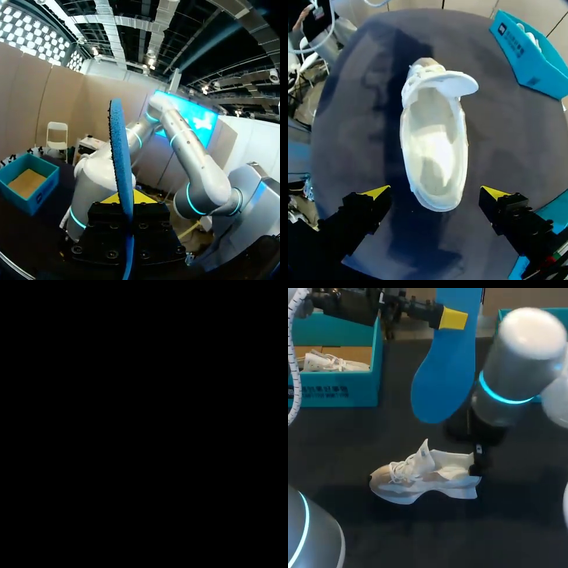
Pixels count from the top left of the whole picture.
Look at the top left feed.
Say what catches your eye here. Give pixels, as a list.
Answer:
- insole (120, 169)

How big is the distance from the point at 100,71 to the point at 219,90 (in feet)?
22.346

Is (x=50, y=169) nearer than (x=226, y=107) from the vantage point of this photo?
Yes

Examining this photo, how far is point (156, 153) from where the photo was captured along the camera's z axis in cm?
223.8

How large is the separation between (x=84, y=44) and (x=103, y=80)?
4.885m

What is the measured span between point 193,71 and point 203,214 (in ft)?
20.481

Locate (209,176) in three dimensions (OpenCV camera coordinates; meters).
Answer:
(0.187, 0.095, 0.283)

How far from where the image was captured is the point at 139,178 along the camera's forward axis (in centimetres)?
239.3

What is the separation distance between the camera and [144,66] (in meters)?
5.883

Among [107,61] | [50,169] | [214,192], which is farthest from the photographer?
[107,61]

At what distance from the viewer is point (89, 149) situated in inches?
71.78

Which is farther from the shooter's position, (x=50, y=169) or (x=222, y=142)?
(x=222, y=142)

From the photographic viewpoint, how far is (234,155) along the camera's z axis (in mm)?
2252

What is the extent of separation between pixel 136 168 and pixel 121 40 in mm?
4907

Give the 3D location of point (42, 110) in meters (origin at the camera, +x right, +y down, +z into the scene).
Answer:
(-1.850, -0.601, 1.783)

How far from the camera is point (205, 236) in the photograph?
1422 millimetres

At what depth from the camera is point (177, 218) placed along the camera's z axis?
1.792 m

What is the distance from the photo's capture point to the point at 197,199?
284 mm
